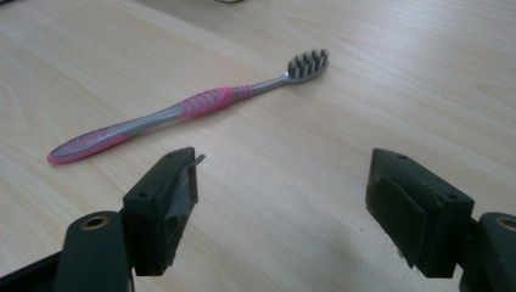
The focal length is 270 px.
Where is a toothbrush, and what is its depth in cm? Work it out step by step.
Pixel: (184, 112)
Endpoints: (49, 161), (327, 59)
Size in the image = √((327 - 49)² + (161 - 59)²) = 296 px
Actual size ≈ 18.8 cm
Depth = focal length · actual size / size in the image = 270 · 18.8 / 296 = 17.1 cm
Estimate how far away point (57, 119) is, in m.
0.180
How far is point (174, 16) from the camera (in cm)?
23.5
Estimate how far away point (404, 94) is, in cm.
17.1
